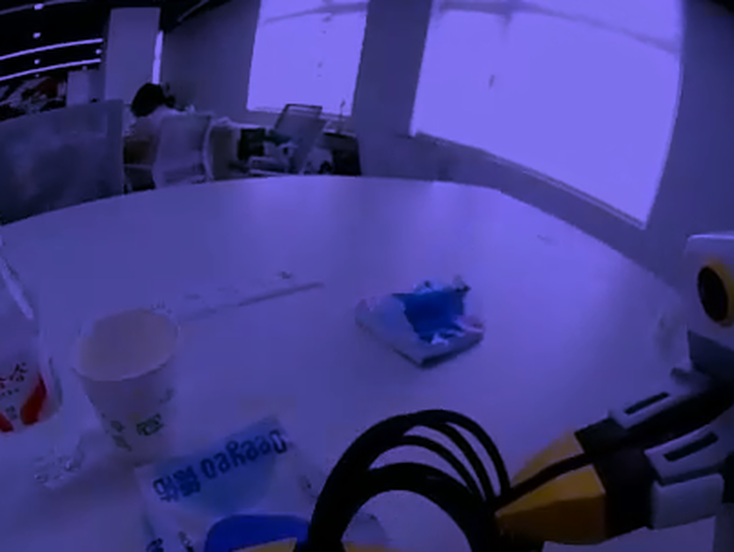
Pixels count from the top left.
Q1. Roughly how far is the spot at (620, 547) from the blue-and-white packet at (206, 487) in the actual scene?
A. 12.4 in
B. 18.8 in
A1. A

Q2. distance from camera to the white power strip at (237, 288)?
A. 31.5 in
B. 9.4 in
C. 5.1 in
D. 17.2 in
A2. D

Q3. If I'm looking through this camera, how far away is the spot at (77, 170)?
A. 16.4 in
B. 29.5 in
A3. B

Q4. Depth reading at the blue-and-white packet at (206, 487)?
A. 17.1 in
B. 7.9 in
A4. B

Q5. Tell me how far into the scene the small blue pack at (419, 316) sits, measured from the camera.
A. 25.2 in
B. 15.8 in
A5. B

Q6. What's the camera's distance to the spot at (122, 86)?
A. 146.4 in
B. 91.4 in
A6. A

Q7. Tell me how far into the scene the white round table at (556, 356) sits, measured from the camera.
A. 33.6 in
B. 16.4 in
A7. B

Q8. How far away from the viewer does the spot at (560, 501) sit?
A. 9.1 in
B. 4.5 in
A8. B

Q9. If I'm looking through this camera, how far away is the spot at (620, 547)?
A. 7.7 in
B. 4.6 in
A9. A

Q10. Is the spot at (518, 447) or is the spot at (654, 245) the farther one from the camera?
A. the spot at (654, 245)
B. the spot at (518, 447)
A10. A

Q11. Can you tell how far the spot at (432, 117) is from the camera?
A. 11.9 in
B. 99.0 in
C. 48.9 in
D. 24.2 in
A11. B

